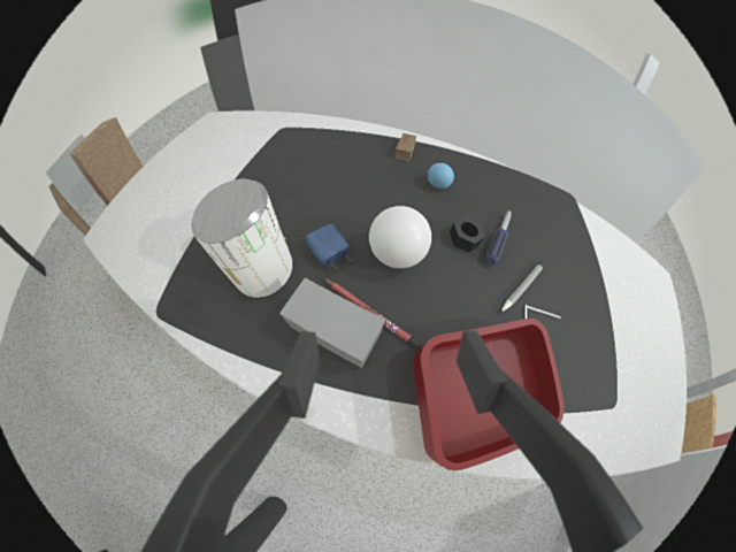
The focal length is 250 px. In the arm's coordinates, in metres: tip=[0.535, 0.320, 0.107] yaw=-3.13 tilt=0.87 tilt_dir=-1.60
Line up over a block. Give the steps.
Block: at (334, 321)
Going straight down, the gripper lands at: (374, 374)
Error right in the image ≈ -0.037 m
Error up in the image ≈ 0.040 m
Image right, in the arm's axes = (cos(yaw), sin(yaw)) = (cos(-3.13), sin(-3.13)) = (-1.000, -0.012)
Image up, in the arm's axes = (-sin(yaw), cos(yaw)) = (0.012, -1.000)
Move = error right * image right + error up * image up = -0.037 * (-1.000, -0.012) + 0.040 * (0.012, -1.000) = (0.037, -0.040) m
New position = tip + move = (0.535, 0.320) + (0.037, -0.040) = (0.572, 0.280) m
Length of the move = sqrt(0.037^2 + (-0.040)^2) = 0.054 m
Lined up before the move (within 0.02 m)? 0.054 >= 0.02, so no
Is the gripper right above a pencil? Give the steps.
Pencil: at (388, 322)
Going straight down, the gripper lands at: (374, 374)
Error right in the image ≈ 0.014 m
Error up in the image ≈ 0.052 m
Image right, in the arm's axes = (cos(yaw), sin(yaw)) = (cos(-3.13), sin(-3.13)) = (-1.000, -0.012)
Image up, in the arm's axes = (-sin(yaw), cos(yaw)) = (0.012, -1.000)
Move = error right * image right + error up * image up = 0.014 * (-1.000, -0.012) + 0.052 * (0.012, -1.000) = (-0.013, -0.052) m
New position = tip + move = (0.535, 0.320) + (-0.013, -0.052) = (0.522, 0.268) m
Length of the move = sqrt((-0.013)^2 + (-0.052)^2) = 0.054 m
Lined up (within 0.02 m)? 0.054 >= 0.02, so no
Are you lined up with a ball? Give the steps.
Ball: at (400, 237)
Going straight down, the gripper lands at: (374, 374)
Error right in the image ≈ 0.021 m
Error up in the image ≈ 0.117 m
Image right, in the arm's axes = (cos(yaw), sin(yaw)) = (cos(-3.13), sin(-3.13)) = (-1.000, -0.012)
Image up, in the arm's axes = (-sin(yaw), cos(yaw)) = (0.012, -1.000)
Move = error right * image right + error up * image up = 0.021 * (-1.000, -0.012) + 0.117 * (0.012, -1.000) = (-0.020, -0.117) m
New position = tip + move = (0.535, 0.320) + (-0.020, -0.117) = (0.515, 0.203) m
Length of the move = sqrt((-0.020)^2 + (-0.117)^2) = 0.119 m
Lined up (within 0.02 m)? 0.119 >= 0.02, so no
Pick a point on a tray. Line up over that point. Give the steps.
Tray: at (454, 401)
Going straight down, the gripper lands at: (374, 374)
Error right in the image ≈ 0.079 m
Error up in the image ≈ -0.031 m
Image right, in the arm's axes = (cos(yaw), sin(yaw)) = (cos(-3.13), sin(-3.13)) = (-1.000, -0.012)
Image up, in the arm's axes = (-sin(yaw), cos(yaw)) = (0.012, -1.000)
Move = error right * image right + error up * image up = 0.079 * (-1.000, -0.012) + (-0.031) * (0.012, -1.000) = (-0.079, 0.030) m
New position = tip + move = (0.535, 0.320) + (-0.079, 0.030) = (0.456, 0.350) m
Length of the move = sqrt((-0.079)^2 + 0.030^2) = 0.085 m
Lined up before the move (within 0.02 m)? 0.085 >= 0.02, so no
